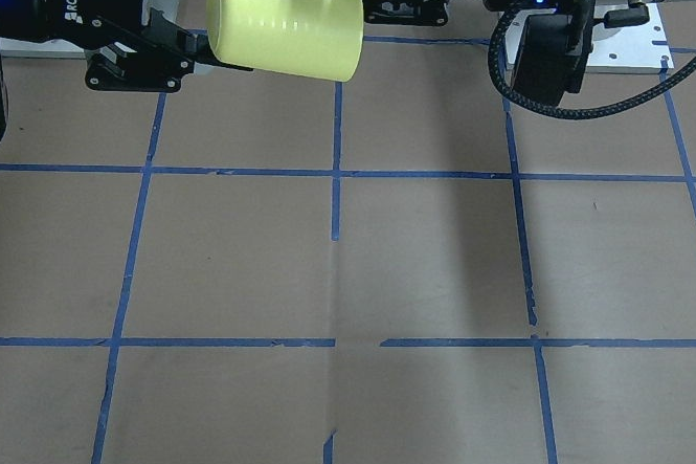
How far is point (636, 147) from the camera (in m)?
1.02
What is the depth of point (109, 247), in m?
0.90
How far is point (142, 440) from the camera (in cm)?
79.0
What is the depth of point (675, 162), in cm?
100.5
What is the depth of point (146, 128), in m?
0.99
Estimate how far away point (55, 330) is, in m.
0.84
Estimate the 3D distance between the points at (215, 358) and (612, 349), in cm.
46.6
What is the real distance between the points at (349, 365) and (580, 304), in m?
0.29
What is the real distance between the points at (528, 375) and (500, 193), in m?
0.25
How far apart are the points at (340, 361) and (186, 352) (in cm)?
17.7
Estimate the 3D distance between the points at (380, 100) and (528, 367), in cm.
42.9
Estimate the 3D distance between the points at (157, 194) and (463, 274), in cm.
40.5
